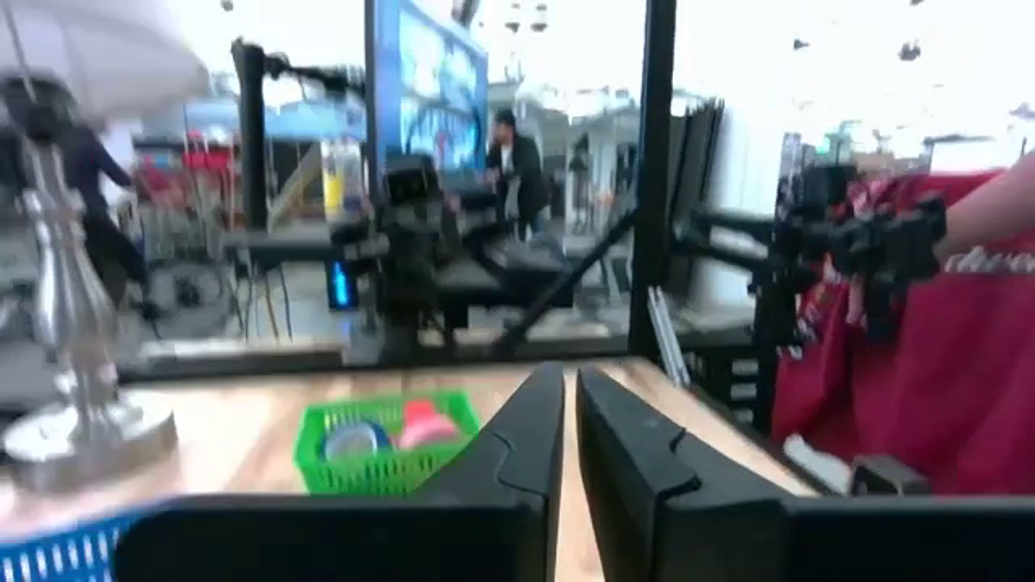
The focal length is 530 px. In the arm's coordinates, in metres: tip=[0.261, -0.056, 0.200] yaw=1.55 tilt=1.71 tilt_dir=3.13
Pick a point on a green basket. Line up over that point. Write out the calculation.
Green basket: pixel (385, 471)
Going straight down, the gripper lands: below the image
Error right in the image ≈ -0.121 m
Error up in the image ≈ 0.295 m
Image right, in the arm's axes = (cos(yaw), sin(yaw)) = (cos(1.55), sin(1.55)) = (0.021, 1.000)
Image up, in the arm's axes = (-sin(yaw), cos(yaw)) = (-1.000, 0.021)
Move = error right · image right + error up · image up = -0.121 · (0.021, 1.000) + 0.295 · (-1.000, 0.021) = (-0.298, -0.115) m
Goal = tip + move = (0.261, -0.056) + (-0.298, -0.115) = (-0.037, -0.171) m
Distance to move = √((-0.298)² + (-0.115)²) = 0.319 m
Already lined up (within 0.02 m)? 0.319 ≥ 0.02, so no
